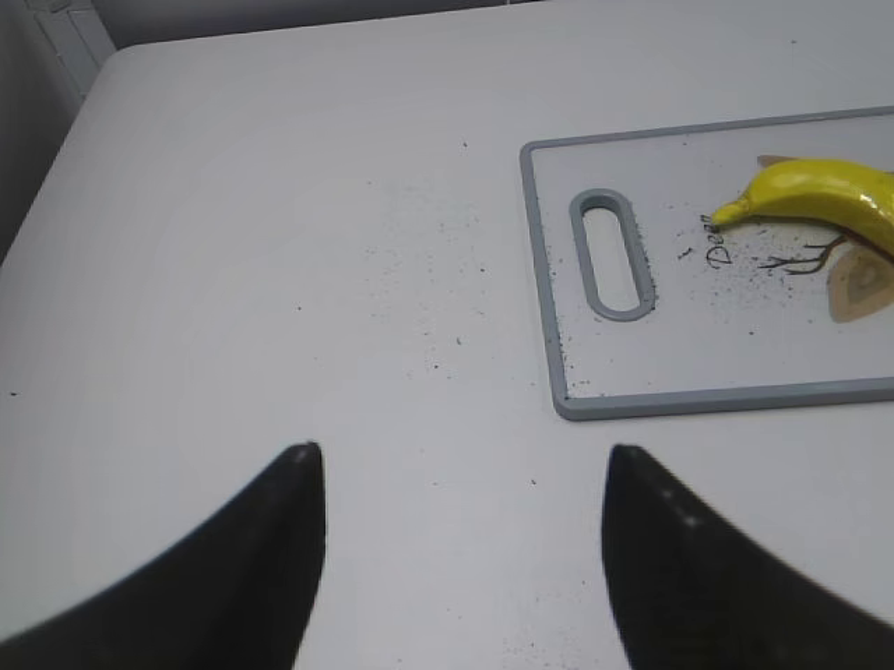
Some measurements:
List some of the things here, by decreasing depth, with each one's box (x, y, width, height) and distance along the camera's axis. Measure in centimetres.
yellow banana: [711, 159, 183, 98], 40.5 cm
gray cutting board: [521, 107, 373, 313], 39.0 cm

